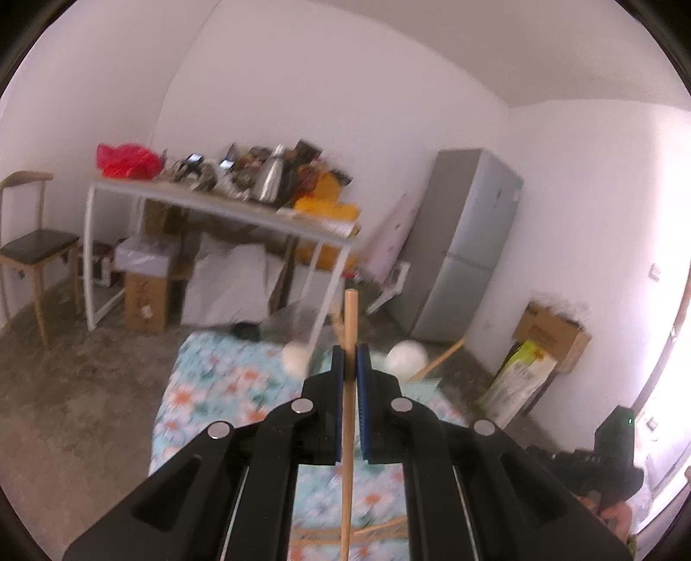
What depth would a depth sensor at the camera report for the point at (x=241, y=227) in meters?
approx. 1.71 metres
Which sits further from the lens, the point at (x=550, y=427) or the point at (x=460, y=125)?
the point at (x=460, y=125)
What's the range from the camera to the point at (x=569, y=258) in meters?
approx. 1.44 metres
